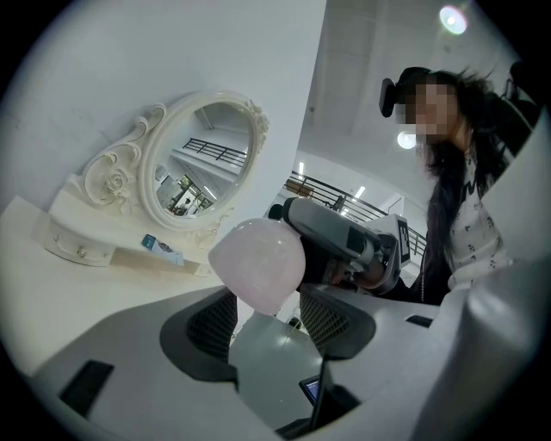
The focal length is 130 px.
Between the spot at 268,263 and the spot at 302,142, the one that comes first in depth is the spot at 268,263.
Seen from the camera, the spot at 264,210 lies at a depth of 130.8 cm.
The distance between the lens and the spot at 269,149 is 79.2 cm.
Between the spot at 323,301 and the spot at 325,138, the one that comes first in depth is the spot at 323,301.
